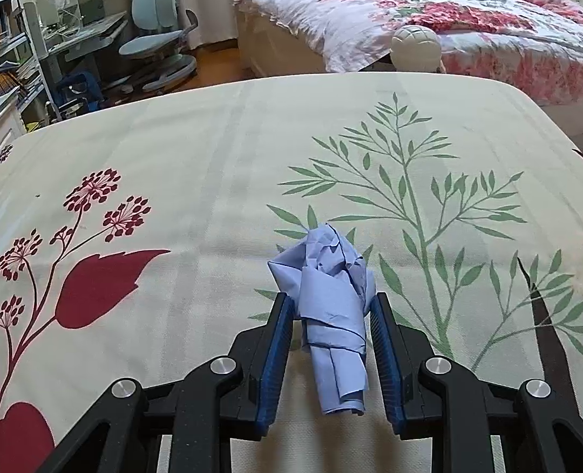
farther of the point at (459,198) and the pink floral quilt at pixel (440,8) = pink floral quilt at pixel (440,8)
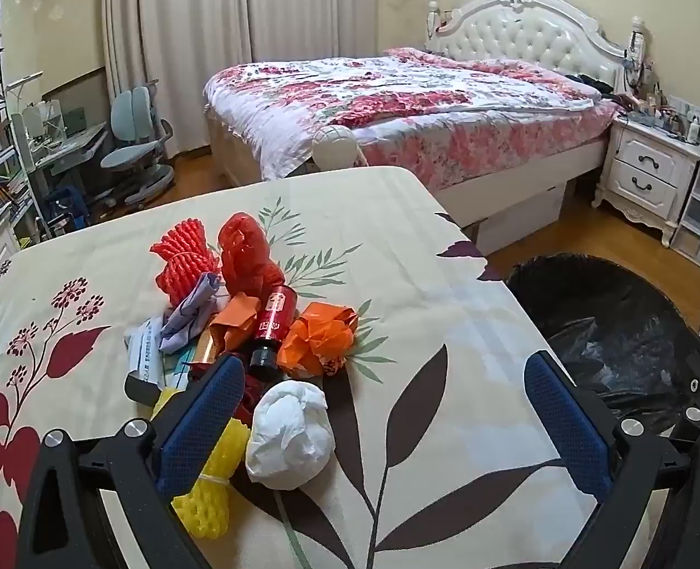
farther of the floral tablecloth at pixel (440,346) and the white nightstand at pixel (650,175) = white nightstand
